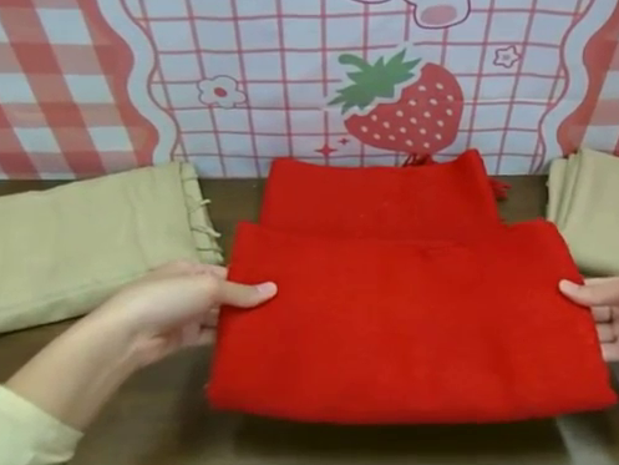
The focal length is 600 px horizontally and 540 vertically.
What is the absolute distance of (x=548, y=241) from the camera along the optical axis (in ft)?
1.53

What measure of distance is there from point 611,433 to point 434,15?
414 millimetres

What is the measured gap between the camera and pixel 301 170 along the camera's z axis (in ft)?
2.18

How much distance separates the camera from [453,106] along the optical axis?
625 mm

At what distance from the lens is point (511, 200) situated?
0.67m

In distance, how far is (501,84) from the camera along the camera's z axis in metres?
0.59

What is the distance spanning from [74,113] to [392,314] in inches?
16.22

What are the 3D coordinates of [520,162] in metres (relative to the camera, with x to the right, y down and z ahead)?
(0.245, -0.089, 0.678)

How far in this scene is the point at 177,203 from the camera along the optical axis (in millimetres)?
633

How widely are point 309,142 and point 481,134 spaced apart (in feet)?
0.63

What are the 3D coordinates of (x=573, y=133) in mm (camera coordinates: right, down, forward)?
(293, -121, 638)

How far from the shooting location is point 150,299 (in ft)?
1.26

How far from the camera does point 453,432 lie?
0.46 m

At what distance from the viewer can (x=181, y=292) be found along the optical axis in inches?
15.42

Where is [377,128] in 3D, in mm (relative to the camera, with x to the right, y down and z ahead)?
(74, -124, 642)
